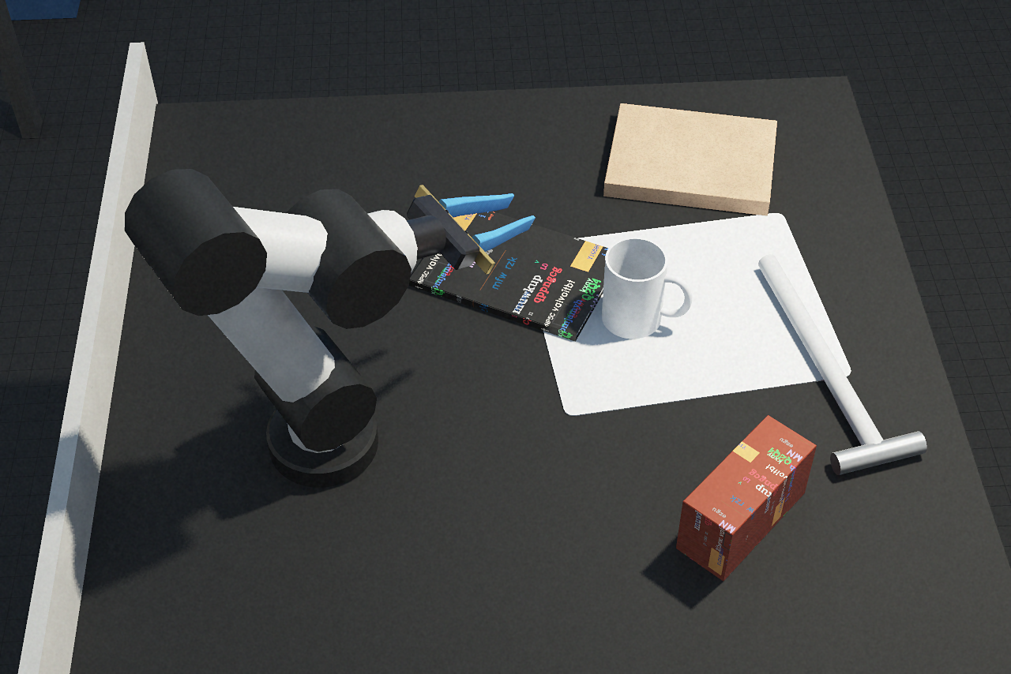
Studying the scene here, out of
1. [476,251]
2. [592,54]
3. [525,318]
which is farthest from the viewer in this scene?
[592,54]

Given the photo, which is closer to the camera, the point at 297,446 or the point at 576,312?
the point at 297,446

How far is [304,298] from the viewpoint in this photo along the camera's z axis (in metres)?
1.925

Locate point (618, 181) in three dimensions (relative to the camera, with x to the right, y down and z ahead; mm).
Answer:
(155, -212, 2029)

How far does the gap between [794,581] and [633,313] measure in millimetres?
393

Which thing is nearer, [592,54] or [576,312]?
[576,312]

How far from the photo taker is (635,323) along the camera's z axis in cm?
185.2

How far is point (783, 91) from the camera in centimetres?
220.0

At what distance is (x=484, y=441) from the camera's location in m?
1.770

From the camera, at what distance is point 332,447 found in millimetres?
1686

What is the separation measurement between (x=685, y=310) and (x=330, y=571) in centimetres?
54.9

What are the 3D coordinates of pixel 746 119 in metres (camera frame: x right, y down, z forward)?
(0.342, -0.310, 2.115)

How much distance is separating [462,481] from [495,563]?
0.119 meters

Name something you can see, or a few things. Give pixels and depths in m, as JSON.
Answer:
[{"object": "hammer", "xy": [839, 385], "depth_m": 1.791}]

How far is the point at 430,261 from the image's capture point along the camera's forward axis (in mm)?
1950

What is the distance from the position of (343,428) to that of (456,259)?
24.5 centimetres

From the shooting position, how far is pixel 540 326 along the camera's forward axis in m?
1.880

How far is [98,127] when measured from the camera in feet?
11.681
